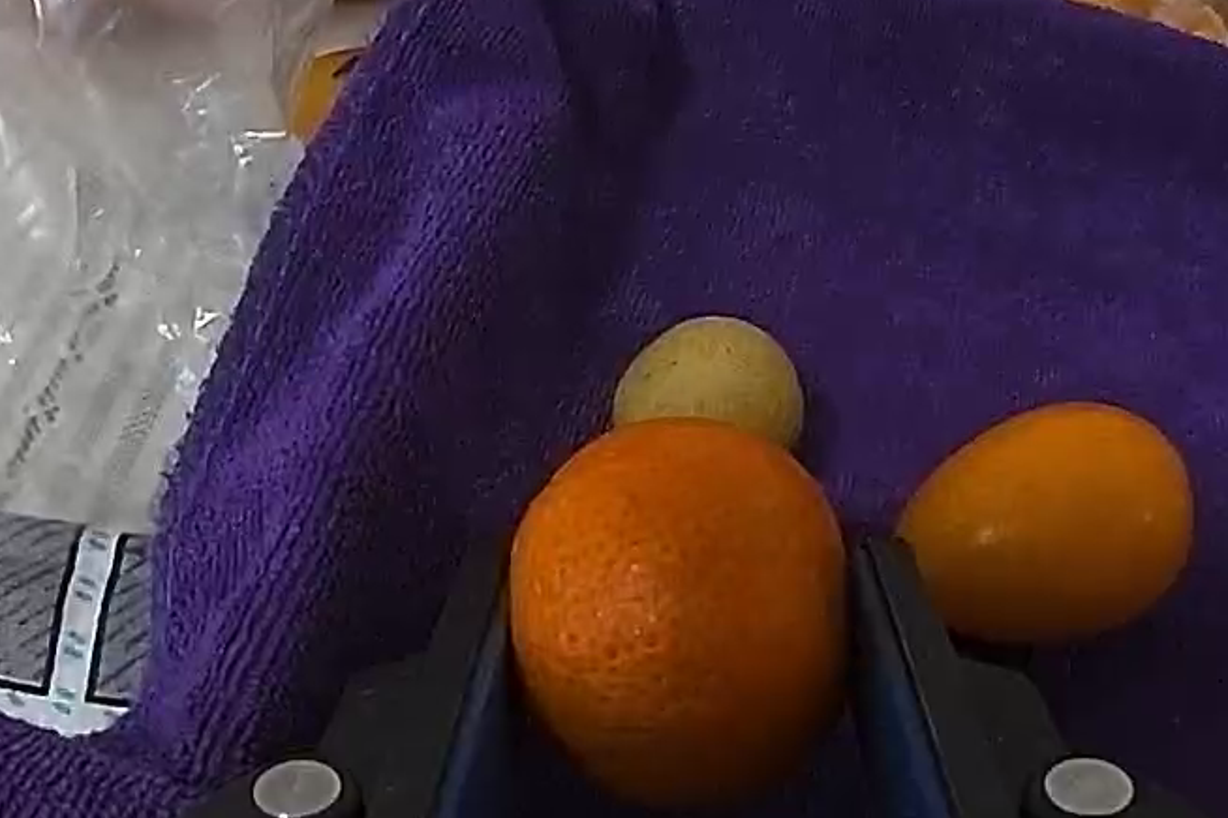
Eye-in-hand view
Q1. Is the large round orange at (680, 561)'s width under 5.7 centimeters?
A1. Yes.

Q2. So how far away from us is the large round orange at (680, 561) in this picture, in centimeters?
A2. 10.0 centimeters.

